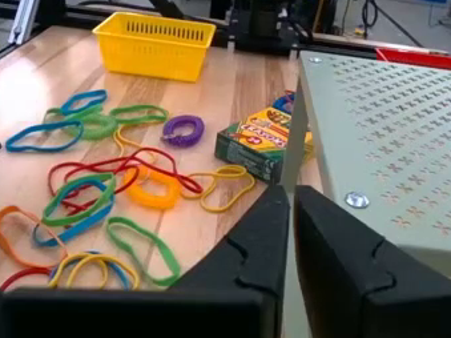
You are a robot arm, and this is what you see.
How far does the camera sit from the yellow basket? About 564mm.
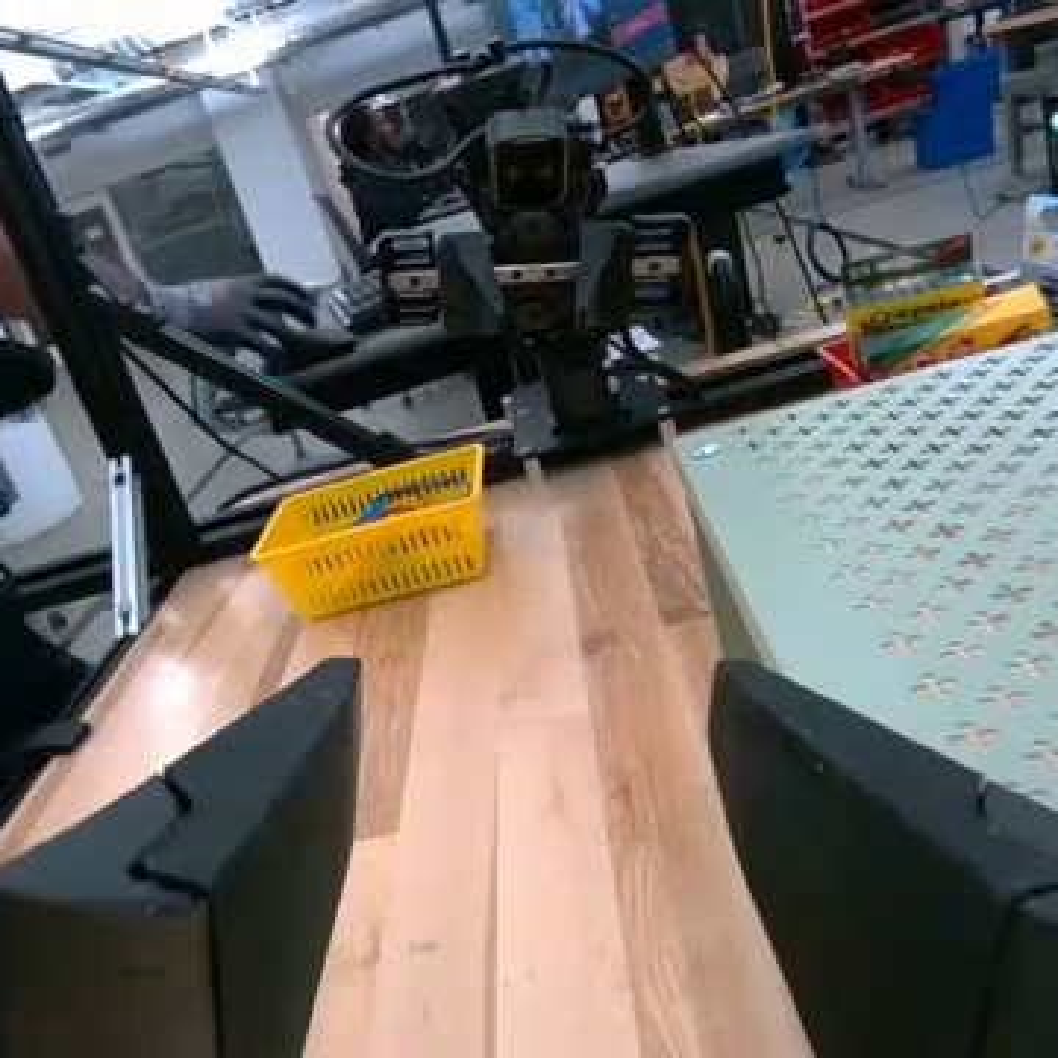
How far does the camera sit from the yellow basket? About 602mm.
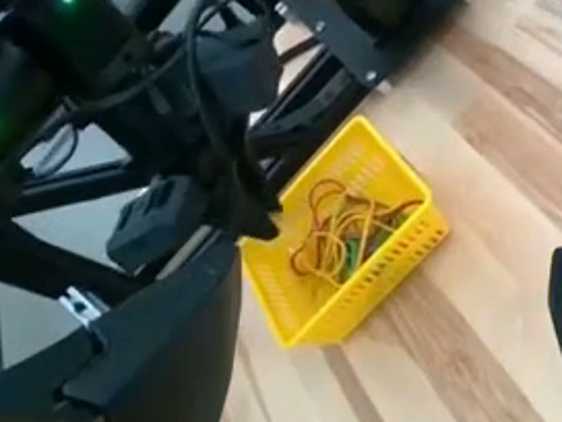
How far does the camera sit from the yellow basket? About 467mm.
